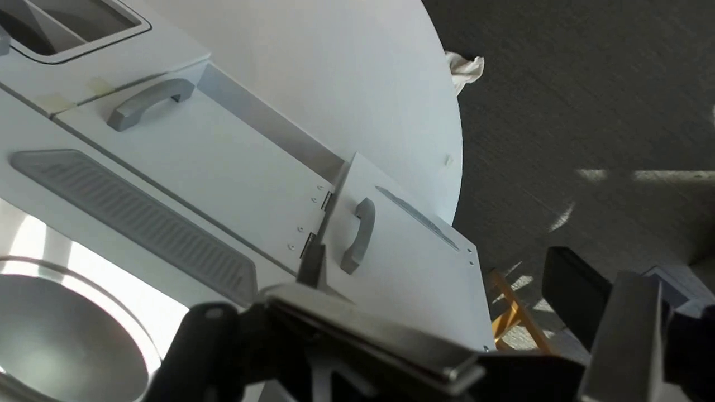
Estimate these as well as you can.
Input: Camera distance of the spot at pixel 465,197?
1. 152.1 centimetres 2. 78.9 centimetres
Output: 1
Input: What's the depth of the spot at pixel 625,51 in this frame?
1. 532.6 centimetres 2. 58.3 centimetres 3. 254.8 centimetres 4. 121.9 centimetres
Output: 4
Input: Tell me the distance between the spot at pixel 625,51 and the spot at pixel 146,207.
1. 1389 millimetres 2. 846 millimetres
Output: 1
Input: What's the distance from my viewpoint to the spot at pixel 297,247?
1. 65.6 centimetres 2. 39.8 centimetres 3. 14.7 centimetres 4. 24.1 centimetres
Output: 2
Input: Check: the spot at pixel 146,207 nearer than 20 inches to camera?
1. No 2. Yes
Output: 2
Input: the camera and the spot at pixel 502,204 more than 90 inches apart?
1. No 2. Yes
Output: 1
